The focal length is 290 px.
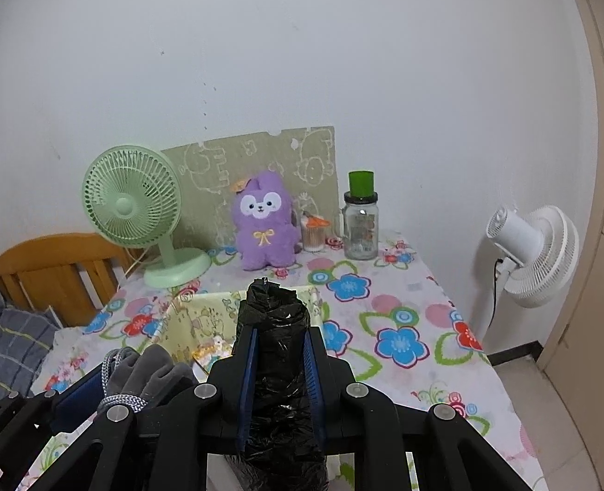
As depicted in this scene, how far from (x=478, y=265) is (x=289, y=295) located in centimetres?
89.6

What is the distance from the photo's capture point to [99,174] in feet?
1.40

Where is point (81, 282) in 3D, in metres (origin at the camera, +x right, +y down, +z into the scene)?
(-0.754, 0.117, 0.764)

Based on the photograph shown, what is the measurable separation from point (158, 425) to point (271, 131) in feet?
2.15

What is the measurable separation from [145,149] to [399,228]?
63.3cm

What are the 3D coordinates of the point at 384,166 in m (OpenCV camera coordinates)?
(0.207, -0.197, 0.676)

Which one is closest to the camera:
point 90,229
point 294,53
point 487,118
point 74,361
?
point 74,361

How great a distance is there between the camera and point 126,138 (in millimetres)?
607

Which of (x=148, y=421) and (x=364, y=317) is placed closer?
(x=148, y=421)

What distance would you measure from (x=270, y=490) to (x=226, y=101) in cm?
69.5

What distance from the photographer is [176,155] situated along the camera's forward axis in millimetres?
642

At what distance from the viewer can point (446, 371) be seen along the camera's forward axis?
1.050 feet

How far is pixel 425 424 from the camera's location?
0.07 m

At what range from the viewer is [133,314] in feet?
1.61

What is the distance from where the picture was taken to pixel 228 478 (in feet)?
0.68

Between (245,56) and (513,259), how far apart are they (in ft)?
2.73

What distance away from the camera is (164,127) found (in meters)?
0.61

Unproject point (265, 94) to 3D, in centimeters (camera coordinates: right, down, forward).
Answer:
(-7.9, -35.1, 59.7)

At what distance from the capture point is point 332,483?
20.9cm

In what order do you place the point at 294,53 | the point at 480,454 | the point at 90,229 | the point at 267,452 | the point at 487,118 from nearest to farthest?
the point at 480,454, the point at 267,452, the point at 294,53, the point at 487,118, the point at 90,229

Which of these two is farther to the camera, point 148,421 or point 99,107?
point 99,107

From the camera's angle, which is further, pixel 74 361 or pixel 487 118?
pixel 487 118

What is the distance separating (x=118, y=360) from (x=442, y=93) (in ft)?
2.62
